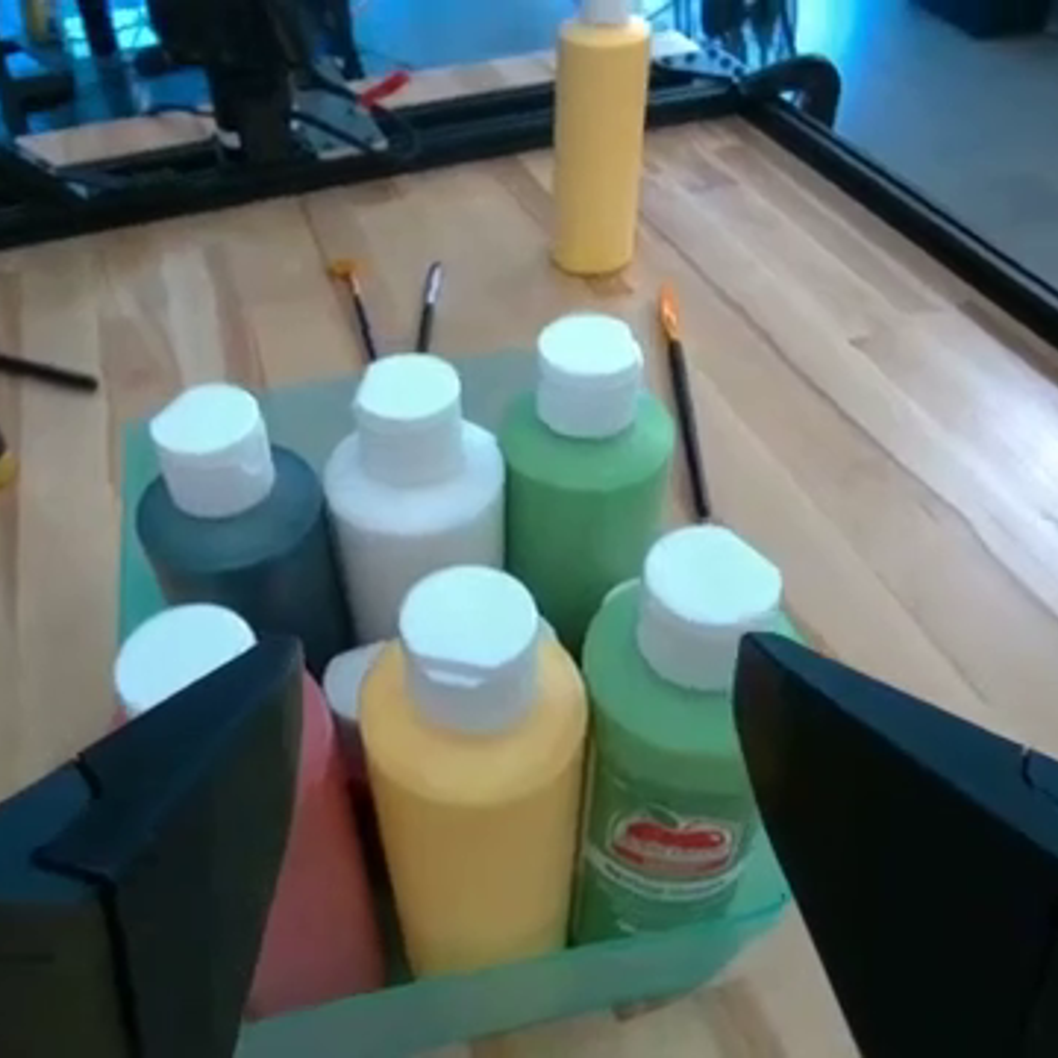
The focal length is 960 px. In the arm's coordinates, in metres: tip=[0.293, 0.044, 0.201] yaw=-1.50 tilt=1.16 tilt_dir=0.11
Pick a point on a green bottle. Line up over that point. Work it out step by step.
Green bottle: pixel (671, 771)
Spot straight below the gripper: below the image
Error right in the image: about 0.027 m
Error up in the image: about 0.043 m
Image right, in the arm's axes = (cos(yaw), sin(yaw)) = (cos(-1.50), sin(-1.50)) = (0.071, -0.997)
Image up, in the arm's axes = (-sin(yaw), cos(yaw)) = (0.997, 0.071)
Move = error right * image right + error up * image up = 0.027 * (0.071, -0.997) + 0.043 * (0.997, 0.071) = (0.045, -0.024) m
Target = tip + move = (0.293, 0.044) + (0.045, -0.024) = (0.338, 0.020) m
Distance to move = sqrt(0.045^2 + (-0.024)^2) = 0.051 m
Lined up to begin with (within 0.02 m)? 0.051 >= 0.02, so no
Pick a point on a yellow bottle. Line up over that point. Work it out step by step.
Yellow bottle: pixel (474, 771)
Spot straight below the gripper: below the image
Error right in the image: about -0.013 m
Error up in the image: about 0.037 m
Image right, in the arm's axes = (cos(yaw), sin(yaw)) = (cos(-1.50), sin(-1.50)) = (0.071, -0.997)
Image up, in the arm's axes = (-sin(yaw), cos(yaw)) = (0.997, 0.071)
Move = error right * image right + error up * image up = -0.013 * (0.071, -0.997) + 0.037 * (0.997, 0.071) = (0.036, 0.016) m
Target = tip + move = (0.293, 0.044) + (0.036, 0.016) = (0.329, 0.060) m
Distance to move = sqrt(0.036^2 + 0.016^2) = 0.039 m
Lined up to begin with (within 0.02 m)? 0.039 >= 0.02, so no
